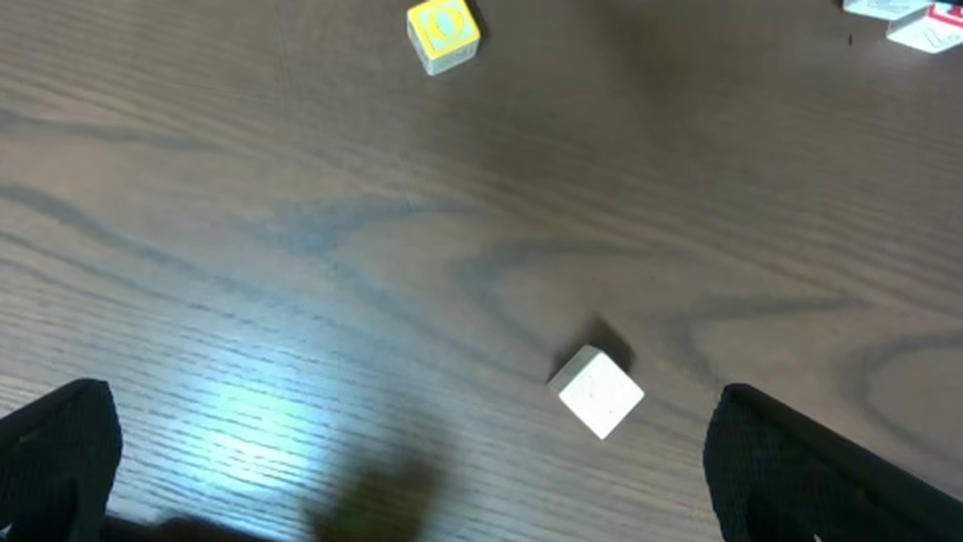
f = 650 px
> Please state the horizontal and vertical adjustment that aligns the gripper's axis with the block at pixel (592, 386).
9.0 cm right and 15.0 cm down
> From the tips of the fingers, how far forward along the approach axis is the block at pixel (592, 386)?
approximately 16.6 cm
